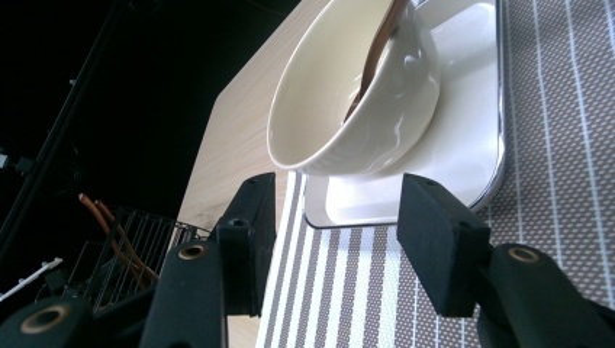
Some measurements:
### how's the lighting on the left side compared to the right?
much darker on the left

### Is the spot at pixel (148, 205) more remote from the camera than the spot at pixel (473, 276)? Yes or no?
yes

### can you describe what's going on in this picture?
a cream bowl with a brown utensil in it is tilted on a white tray, with dark gripper fingers in the foreground. the tray sits on striped and patterned fabric over a light wooden surface. off to the left it's mostly dark, with a wire rack visible.

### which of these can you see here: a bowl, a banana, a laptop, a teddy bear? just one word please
bowl

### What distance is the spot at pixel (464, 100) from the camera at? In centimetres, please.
18 cm from the camera.

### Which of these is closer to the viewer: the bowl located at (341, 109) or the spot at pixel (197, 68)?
I'd say the bowl located at (341, 109).

